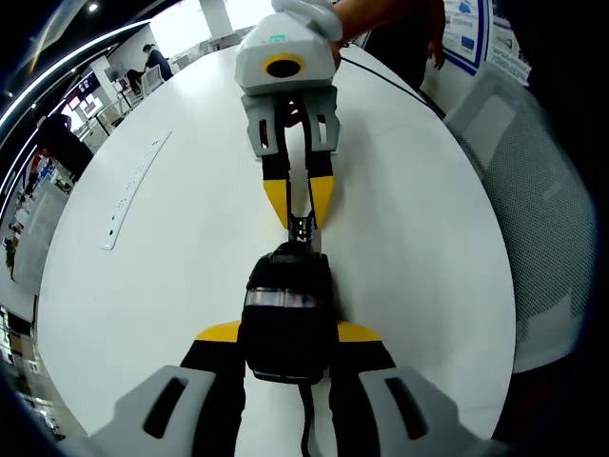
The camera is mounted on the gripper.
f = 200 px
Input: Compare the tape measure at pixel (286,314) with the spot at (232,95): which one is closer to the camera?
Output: The tape measure at pixel (286,314).
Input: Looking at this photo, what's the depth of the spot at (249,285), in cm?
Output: ~9.1 cm.
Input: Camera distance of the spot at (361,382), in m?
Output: ~0.054 m.
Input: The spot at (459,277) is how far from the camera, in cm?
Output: ~15.2 cm.
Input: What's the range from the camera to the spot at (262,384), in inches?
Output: ~5.3 in.
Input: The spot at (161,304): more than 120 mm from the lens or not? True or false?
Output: True.
